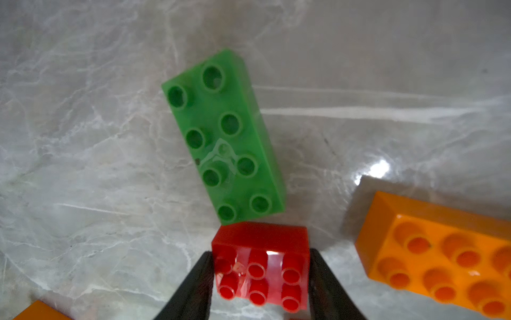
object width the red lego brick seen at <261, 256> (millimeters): 47
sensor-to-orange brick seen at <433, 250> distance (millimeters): 70
